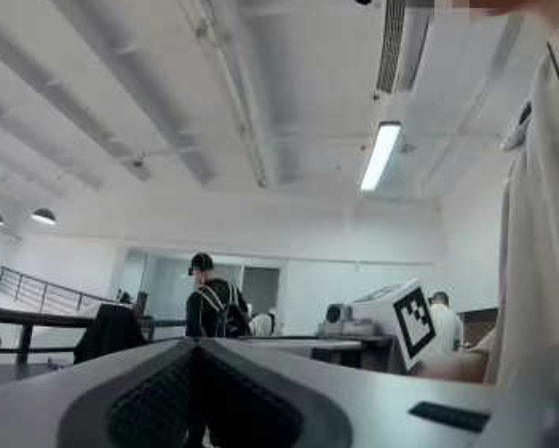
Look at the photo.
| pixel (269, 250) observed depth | 4.02 m |
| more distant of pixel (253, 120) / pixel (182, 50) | pixel (253, 120) |
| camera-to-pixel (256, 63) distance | 2.20 m |
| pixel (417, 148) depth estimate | 3.05 m |
